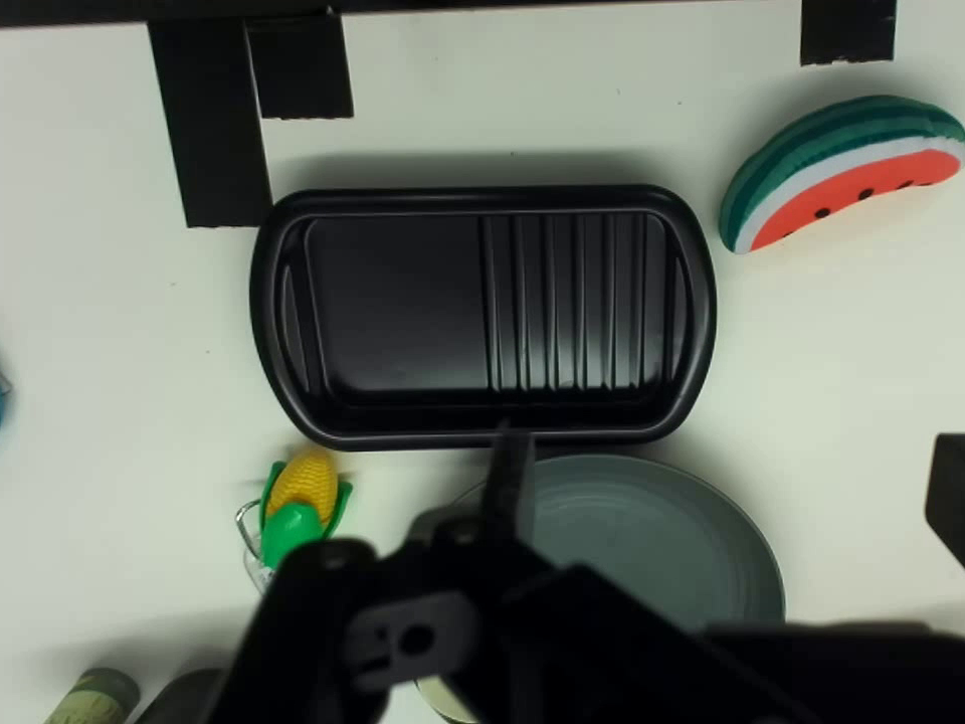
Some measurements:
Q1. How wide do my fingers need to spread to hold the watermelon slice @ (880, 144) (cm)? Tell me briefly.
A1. That'd be about 5.1 centimeters.

